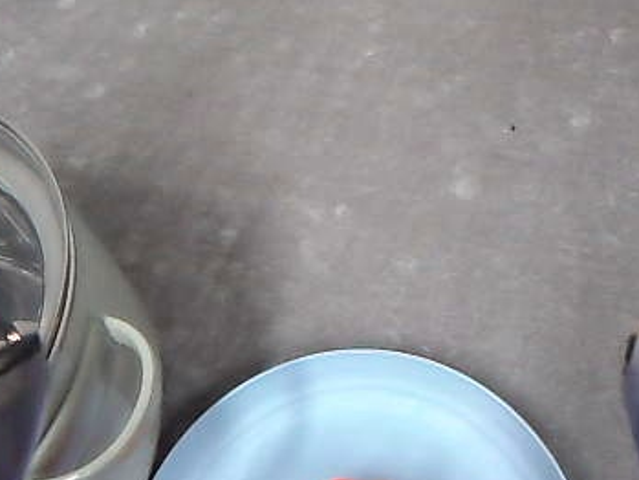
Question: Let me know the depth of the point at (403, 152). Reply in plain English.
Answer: I'd estimate 51.1 centimeters.

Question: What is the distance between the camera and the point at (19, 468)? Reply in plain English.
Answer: That's 11.9 centimeters.

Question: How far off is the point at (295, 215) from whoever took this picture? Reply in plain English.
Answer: Depth: 49.6 centimeters.

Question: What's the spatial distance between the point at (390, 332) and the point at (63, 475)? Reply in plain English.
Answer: Looks like 19.0 centimeters.

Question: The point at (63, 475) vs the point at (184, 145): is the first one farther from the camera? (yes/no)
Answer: No.

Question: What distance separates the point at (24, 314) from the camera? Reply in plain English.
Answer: I'd say 44.5 centimeters.

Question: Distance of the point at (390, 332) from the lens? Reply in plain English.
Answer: Somewhere near 44.2 centimeters.

